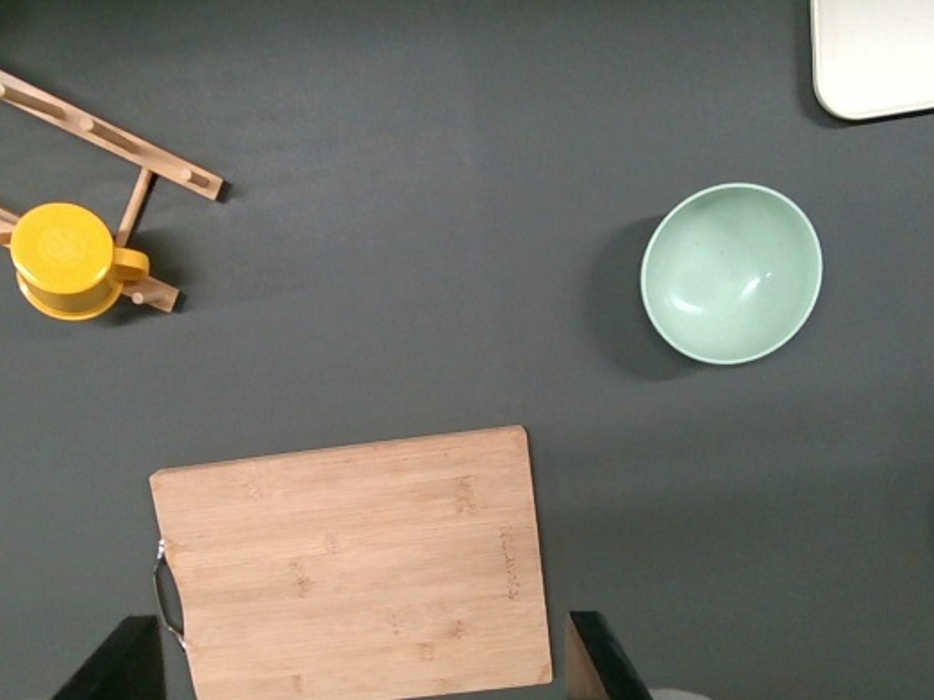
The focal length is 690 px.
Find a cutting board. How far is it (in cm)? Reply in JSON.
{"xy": [366, 572], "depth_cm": 61.4}
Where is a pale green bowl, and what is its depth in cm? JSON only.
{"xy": [733, 263], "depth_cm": 55.9}
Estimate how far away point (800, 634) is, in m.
0.620
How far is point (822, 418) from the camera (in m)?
0.587
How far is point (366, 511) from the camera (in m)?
0.604
